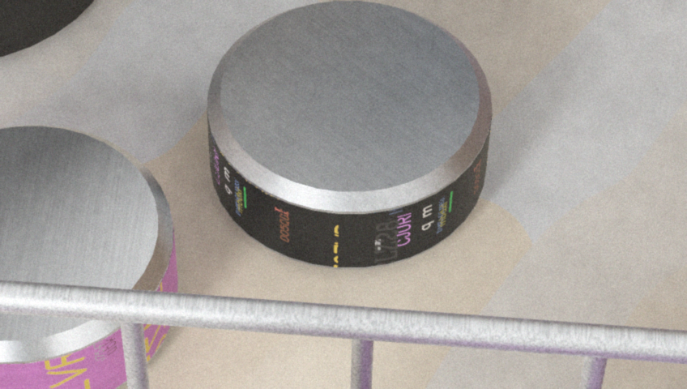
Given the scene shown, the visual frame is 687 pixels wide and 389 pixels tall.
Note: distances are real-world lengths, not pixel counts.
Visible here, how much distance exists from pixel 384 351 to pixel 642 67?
0.464 ft

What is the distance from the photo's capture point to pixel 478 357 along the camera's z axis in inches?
22.91

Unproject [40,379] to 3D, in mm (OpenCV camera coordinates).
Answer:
(-82, 50, 549)

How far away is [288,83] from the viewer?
0.60m

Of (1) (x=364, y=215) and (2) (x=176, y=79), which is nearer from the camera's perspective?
(1) (x=364, y=215)

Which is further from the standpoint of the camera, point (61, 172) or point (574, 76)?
point (574, 76)

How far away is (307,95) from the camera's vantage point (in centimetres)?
59.9

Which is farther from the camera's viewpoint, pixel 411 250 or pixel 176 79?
pixel 176 79

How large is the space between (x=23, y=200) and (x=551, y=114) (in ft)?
0.57

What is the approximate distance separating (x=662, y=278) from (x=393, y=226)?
8.4cm

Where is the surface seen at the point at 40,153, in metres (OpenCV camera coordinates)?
(-0.087, -0.012, 0.583)

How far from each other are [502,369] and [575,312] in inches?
1.19

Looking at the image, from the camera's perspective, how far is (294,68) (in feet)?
1.99

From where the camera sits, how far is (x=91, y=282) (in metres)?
0.55

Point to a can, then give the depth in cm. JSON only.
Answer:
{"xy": [348, 134], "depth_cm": 58.9}

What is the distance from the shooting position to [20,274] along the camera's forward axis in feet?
1.82

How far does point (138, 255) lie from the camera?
0.56 metres

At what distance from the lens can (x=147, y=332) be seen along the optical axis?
56.4 centimetres
